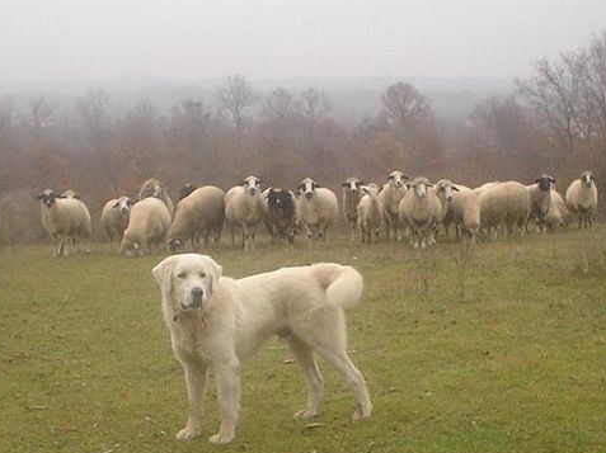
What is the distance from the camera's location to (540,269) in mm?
16445

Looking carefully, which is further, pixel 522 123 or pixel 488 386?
pixel 522 123

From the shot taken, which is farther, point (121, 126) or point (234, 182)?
point (121, 126)

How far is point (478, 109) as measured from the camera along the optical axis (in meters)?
72.1

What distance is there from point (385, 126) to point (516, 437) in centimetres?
5813

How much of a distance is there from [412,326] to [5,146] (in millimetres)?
42759

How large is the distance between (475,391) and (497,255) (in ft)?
36.0

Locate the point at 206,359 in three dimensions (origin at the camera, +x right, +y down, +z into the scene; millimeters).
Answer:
(-851, 1173, 7738)

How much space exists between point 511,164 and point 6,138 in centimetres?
2966

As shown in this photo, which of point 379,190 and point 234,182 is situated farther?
point 234,182

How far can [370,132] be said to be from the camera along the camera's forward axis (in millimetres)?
62774

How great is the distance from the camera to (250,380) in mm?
10185

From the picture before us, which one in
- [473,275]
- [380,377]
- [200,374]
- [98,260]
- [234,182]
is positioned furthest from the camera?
[234,182]

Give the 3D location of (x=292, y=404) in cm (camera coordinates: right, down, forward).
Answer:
(-11, 183, 910)

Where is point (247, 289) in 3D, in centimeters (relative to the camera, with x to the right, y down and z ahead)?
(-51, 58, 805)

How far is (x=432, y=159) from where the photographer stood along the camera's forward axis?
54196 millimetres

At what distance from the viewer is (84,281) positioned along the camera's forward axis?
1953 cm

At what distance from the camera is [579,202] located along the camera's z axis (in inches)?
1166

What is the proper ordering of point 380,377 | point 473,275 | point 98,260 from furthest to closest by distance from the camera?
point 98,260
point 473,275
point 380,377

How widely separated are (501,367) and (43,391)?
5215 mm

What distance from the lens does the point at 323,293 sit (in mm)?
8099

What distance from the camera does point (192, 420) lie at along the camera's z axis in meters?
8.11

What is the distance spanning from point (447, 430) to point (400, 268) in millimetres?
10554
